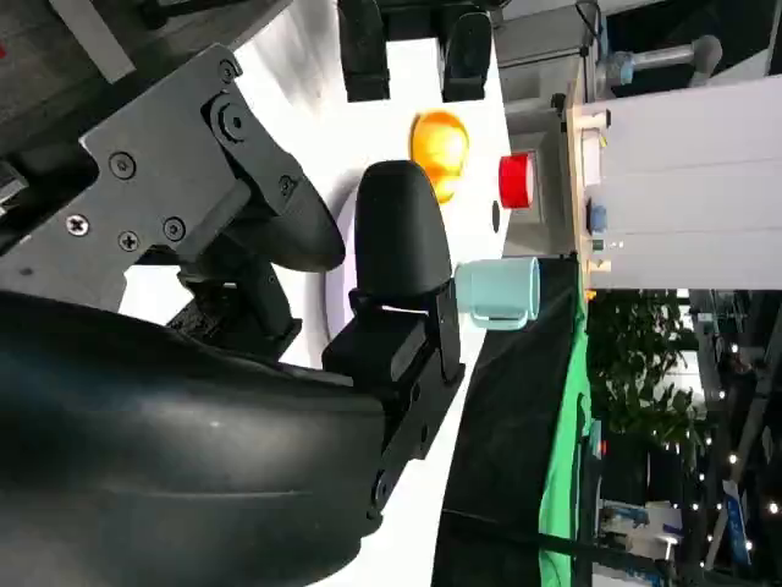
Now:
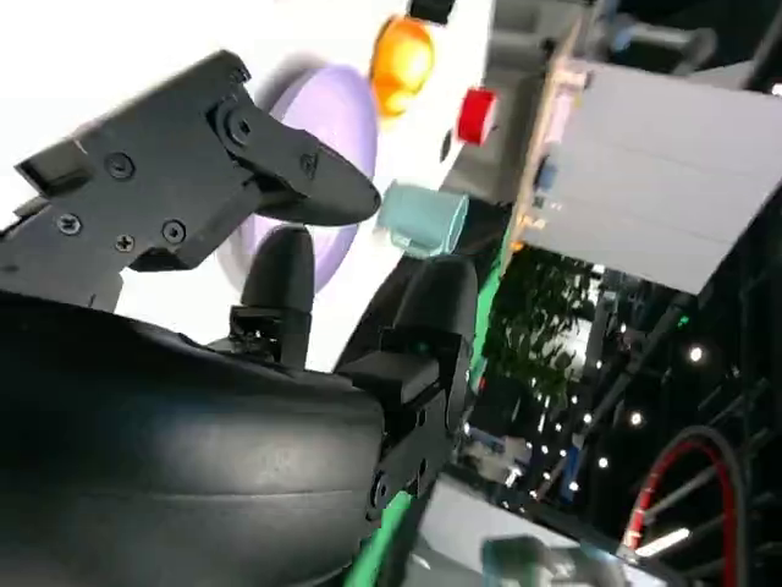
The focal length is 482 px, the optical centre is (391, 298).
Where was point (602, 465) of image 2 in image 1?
[774, 510]
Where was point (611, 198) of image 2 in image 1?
[672, 219]
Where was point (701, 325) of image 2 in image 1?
out of view
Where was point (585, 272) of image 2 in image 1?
[670, 300]
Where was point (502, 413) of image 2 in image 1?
[634, 477]
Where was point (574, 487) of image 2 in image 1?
[749, 545]
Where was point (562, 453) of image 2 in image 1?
[718, 506]
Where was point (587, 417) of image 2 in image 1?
[731, 458]
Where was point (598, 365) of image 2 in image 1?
[721, 395]
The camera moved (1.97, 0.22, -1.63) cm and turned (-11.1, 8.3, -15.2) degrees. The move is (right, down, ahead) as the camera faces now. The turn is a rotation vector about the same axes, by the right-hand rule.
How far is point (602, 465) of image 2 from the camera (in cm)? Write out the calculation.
Same point in image 1: (774, 510)
Lens distortion: small
Corrected for the turn = (774, 510) rotated by (11.1, -8.3, 15.2) degrees = (604, 463)
Parallax in x = 604 − 602 = 2 px, too small to triangulate
Estimated depth ≈ 514.7 cm
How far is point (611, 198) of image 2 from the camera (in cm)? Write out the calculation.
Same point in image 1: (672, 219)
Lens distortion: small
Corrected for the turn = (672, 219) rotated by (11.1, -8.3, 15.2) degrees = (616, 196)
Parallax in x = 616 − 611 = 5 px, too small to triangulate
Estimated depth ≈ 217.7 cm
